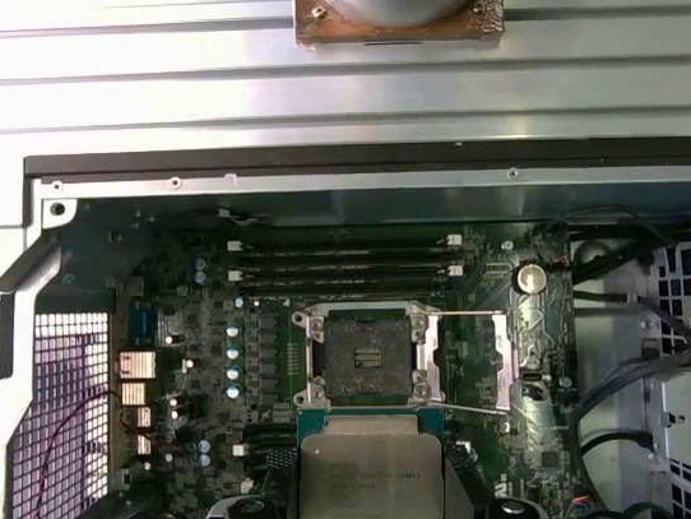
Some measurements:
Query: Depth-wise, point (352, 443) or the cpu cover at pixel (483, 362): which comes first?
Result: point (352, 443)
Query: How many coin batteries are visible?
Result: One.
Query: How far apart, point to point, are the cpu cover at pixel (483, 362) and point (347, 466) (mm)? A rough figure will do. Write numbers in words.
Result: two hundred fourteen millimetres
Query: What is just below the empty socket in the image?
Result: A CPU with a metal top is just below the empty socket.
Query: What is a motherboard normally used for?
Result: It connects a computer's parts so they can work together.
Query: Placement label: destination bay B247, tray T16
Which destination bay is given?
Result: Bay B247.
Query: Camera-to-point (130, 490) range (mm)? A rough figure will do. Write numbers in words.
Result: three hundred eighteen millimetres
Query: So how far away from us is the green motherboard at pixel (191, 342) in this picture (mm)? A rough figure will do. Write numbers in words.
Result: three hundred forty-eight millimetres
